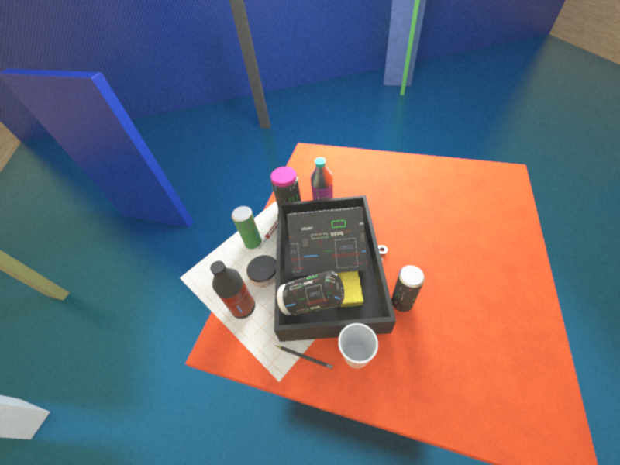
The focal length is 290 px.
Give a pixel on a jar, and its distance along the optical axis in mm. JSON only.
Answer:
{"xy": [285, 185], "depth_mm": 810}

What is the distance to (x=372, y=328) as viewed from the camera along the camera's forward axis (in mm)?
634

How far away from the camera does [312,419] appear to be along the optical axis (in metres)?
1.158

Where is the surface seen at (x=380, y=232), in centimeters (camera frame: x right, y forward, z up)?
(20.6, 84.8, -0.1)

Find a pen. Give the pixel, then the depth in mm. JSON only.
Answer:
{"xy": [305, 356], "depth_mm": 643}

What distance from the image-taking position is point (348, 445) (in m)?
1.097

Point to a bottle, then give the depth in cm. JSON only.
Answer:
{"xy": [321, 180], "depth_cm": 81.0}

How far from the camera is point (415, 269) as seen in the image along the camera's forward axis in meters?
0.613

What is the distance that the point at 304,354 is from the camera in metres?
0.649

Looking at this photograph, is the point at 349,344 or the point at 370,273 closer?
the point at 349,344

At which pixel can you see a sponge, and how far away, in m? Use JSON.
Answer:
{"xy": [351, 290], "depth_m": 0.710}

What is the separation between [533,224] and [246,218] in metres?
0.802

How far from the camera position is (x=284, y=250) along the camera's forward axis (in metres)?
0.832

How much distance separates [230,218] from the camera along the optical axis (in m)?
1.883

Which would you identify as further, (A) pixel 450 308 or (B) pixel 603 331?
(B) pixel 603 331

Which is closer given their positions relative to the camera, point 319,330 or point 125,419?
point 319,330

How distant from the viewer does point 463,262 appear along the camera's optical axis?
764 mm

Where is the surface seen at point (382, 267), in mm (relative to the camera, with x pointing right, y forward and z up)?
(173, 690, -84)

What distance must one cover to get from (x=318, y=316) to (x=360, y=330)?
0.422 feet

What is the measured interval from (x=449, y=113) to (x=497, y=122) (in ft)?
1.205

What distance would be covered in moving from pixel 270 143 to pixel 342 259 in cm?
187.3
